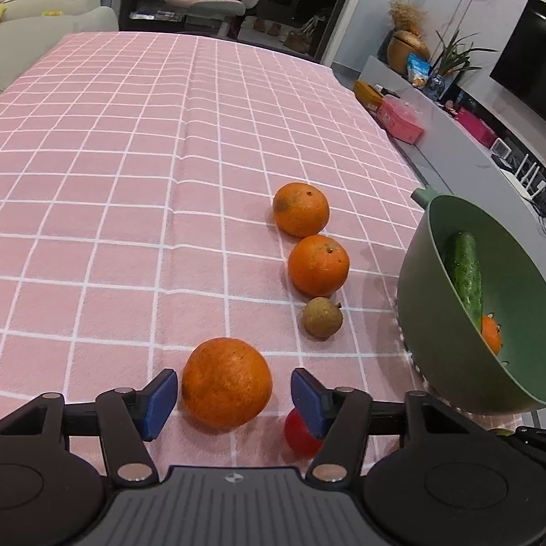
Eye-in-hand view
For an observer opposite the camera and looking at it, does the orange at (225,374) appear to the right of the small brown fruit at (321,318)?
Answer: yes
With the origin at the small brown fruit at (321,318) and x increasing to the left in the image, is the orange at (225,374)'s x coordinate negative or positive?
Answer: positive
